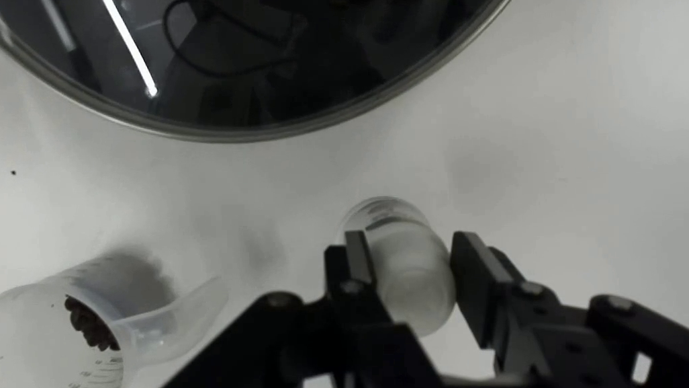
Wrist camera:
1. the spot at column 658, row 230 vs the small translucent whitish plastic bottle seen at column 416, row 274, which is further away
The spot at column 658, row 230.
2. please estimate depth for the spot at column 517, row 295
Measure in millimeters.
Roughly 127 mm.
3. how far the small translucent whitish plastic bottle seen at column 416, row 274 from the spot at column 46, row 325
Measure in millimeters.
Roughly 252 mm.
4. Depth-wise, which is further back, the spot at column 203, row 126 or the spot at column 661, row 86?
The spot at column 661, row 86.
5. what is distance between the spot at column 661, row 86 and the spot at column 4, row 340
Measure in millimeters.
Roughly 391 mm.
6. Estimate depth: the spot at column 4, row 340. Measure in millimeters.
Roughly 258 mm.
